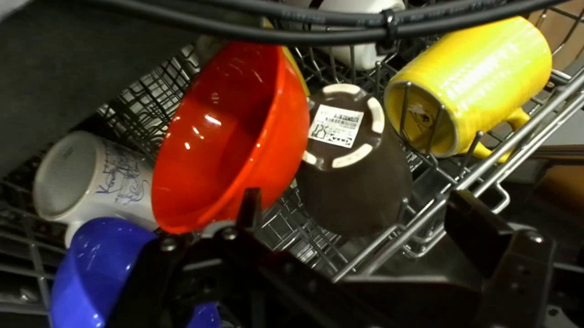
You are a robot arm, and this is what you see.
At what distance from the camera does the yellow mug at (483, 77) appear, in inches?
The depth is 9.8 inches.
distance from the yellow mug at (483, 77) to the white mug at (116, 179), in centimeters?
About 29.9 centimeters, straight-line.
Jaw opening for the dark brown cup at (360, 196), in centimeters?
Best guess: 7.3 centimeters.
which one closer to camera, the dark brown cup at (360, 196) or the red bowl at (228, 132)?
The nearer one is the dark brown cup.
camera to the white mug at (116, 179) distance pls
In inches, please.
Roughly 10.8 inches from the viewpoint.
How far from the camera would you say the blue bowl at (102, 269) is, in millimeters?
Somewhere near 208 millimeters.
